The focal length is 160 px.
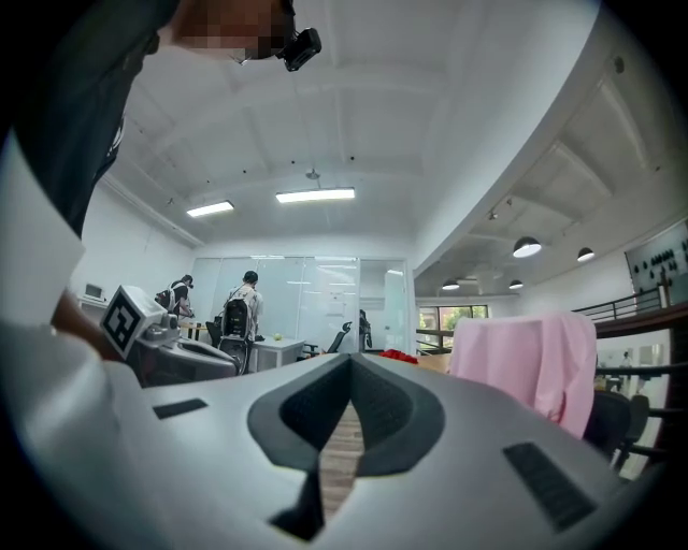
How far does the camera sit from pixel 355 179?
2.922 metres

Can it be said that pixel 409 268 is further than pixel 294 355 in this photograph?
Yes

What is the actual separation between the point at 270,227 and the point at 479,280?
672.7 cm

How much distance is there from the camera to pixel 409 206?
344.2cm

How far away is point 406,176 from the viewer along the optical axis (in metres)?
2.645

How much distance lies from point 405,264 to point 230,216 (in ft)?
15.546

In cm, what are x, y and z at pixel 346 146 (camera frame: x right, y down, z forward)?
(-4.8, -217.7, 238.3)

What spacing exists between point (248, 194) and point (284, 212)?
0.939 m

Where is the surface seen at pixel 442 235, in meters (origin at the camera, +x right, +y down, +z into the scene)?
(1.308, -0.521, 2.076)

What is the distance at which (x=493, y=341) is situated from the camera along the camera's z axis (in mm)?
240

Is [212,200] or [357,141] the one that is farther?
[212,200]

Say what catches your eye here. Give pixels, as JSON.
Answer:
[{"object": "pink garment", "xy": [527, 356]}]

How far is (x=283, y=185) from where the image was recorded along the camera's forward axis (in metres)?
2.982

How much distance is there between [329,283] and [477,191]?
2786 mm

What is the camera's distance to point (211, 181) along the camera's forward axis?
2.835m

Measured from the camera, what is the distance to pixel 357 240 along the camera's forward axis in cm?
352.6

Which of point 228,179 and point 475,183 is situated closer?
point 475,183

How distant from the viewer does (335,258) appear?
11.146 feet
